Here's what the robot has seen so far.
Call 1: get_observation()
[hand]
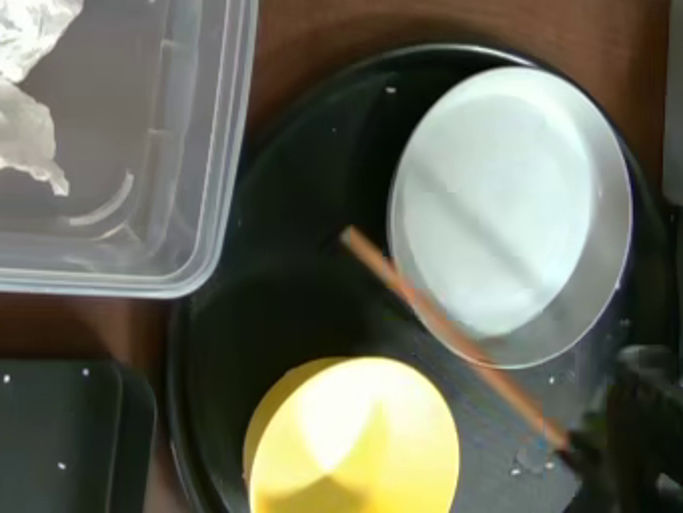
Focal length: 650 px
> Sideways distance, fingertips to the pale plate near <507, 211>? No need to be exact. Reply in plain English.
In the left-right direction, the pale plate near <507, 211> is displaced from the claw by 143 mm right.
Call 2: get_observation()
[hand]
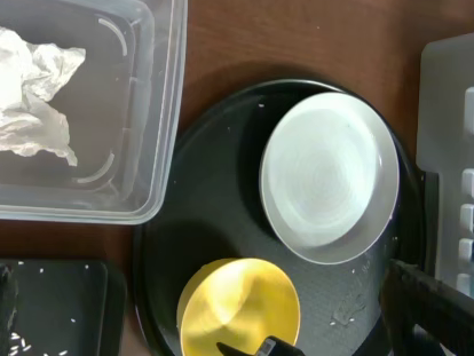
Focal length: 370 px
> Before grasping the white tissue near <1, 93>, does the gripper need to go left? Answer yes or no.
yes
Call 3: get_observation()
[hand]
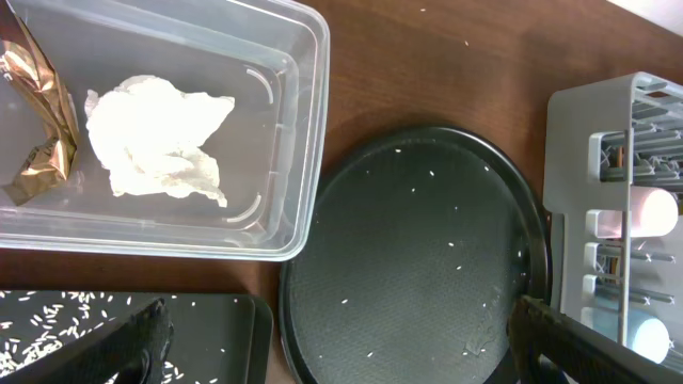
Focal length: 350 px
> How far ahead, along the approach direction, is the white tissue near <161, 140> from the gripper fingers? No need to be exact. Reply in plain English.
The gripper's remaining advance to be level with the white tissue near <161, 140> is 195 mm.
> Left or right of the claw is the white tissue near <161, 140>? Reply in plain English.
To grasp the white tissue near <161, 140>, the jaws have to slide left.
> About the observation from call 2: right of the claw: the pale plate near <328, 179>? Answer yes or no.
yes
